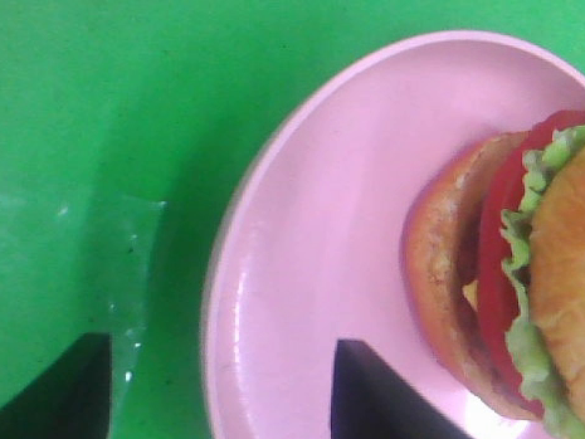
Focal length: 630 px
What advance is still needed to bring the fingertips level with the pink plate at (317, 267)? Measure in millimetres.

106 millimetres more.

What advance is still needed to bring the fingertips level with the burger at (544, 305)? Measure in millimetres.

68 millimetres more.

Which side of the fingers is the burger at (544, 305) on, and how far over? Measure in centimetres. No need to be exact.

10 centimetres to the right, approximately.

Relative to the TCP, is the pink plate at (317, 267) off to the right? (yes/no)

Yes.

